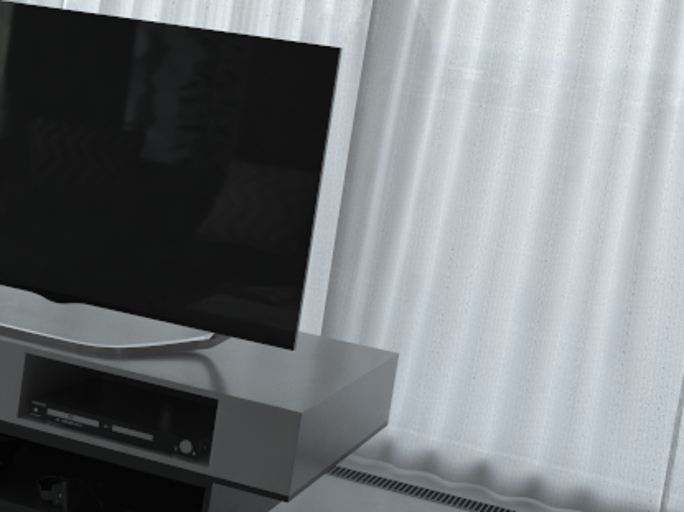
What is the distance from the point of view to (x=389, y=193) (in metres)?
4.60

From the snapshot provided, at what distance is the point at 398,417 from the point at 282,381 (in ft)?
4.46

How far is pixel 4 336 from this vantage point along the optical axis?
3.39 metres

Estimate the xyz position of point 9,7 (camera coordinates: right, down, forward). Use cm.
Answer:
(-82, -61, 350)

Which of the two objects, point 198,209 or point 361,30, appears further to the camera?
point 361,30

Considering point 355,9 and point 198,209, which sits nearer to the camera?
point 198,209

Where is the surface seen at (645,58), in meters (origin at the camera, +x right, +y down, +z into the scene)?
(0.89, -0.59, 4.43)

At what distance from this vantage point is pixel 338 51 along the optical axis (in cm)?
328

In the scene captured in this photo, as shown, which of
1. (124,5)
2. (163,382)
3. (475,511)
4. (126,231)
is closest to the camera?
(163,382)

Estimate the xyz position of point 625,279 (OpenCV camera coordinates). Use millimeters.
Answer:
(830, 65, 4454)

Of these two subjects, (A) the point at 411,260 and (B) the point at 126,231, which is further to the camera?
(A) the point at 411,260

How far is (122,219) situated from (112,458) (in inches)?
22.5

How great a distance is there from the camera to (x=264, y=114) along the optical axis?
334 cm

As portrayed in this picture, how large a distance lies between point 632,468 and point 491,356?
20.5 inches

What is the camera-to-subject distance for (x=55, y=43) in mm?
3473

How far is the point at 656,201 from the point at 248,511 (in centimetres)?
165

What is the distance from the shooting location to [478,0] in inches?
179

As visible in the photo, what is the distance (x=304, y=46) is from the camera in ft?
10.8

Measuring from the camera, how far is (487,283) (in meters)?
4.58

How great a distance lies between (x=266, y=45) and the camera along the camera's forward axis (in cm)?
333

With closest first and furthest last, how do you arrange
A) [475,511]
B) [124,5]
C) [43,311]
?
[43,311] < [475,511] < [124,5]

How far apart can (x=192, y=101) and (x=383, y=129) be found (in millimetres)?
1370

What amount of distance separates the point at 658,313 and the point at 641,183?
396 mm
